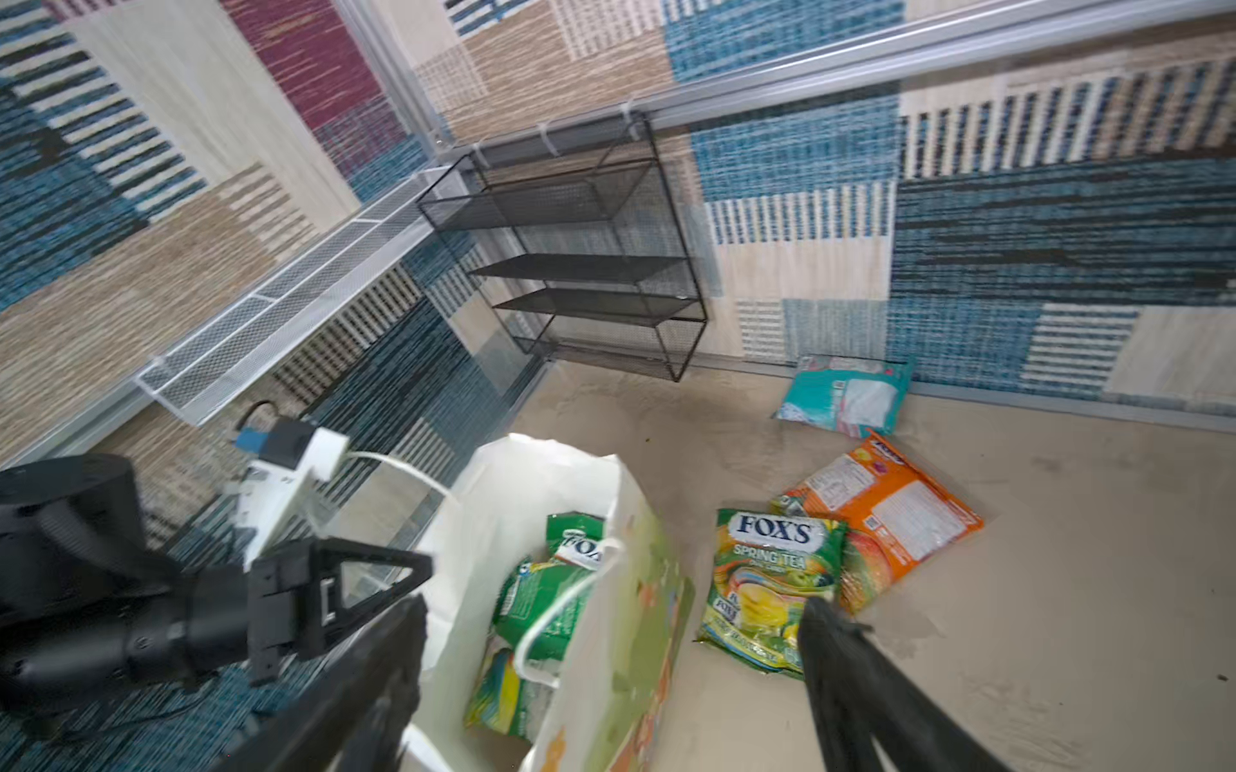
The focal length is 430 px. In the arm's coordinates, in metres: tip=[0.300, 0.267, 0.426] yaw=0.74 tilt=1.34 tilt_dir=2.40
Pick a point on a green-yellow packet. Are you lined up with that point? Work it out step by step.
Green-yellow packet: at (770, 587)
Going straight down, the gripper lands: below the picture
Gap right in the picture ≈ 0.028 m
Gap up in the picture ≈ 0.171 m
Picture right, in the arm's axes = (cos(yaw), sin(yaw)) = (cos(0.74), sin(0.74)) = (0.738, 0.674)
Picture up, in the arm's axes = (-sin(yaw), cos(yaw)) = (-0.674, 0.738)
Move = gap right * picture right + gap up * picture up = 0.028 * (0.738, 0.674) + 0.171 * (-0.674, 0.738) = (-0.095, 0.145) m
Goal = tip + move = (0.300, 0.267) + (-0.095, 0.145) = (0.205, 0.412) m
Length of the move = sqrt((-0.095)^2 + 0.145^2) = 0.173 m
Lined up (within 0.02 m)? 0.173 >= 0.02, so no
